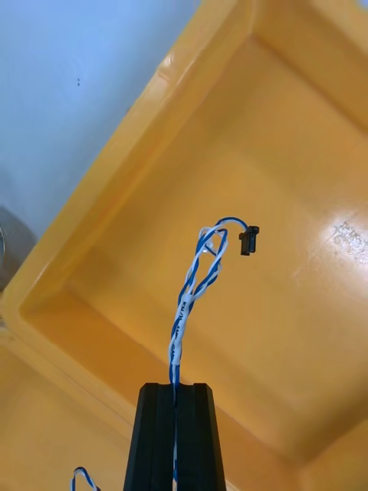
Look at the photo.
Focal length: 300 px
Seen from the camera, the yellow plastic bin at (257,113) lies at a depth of 236 mm.
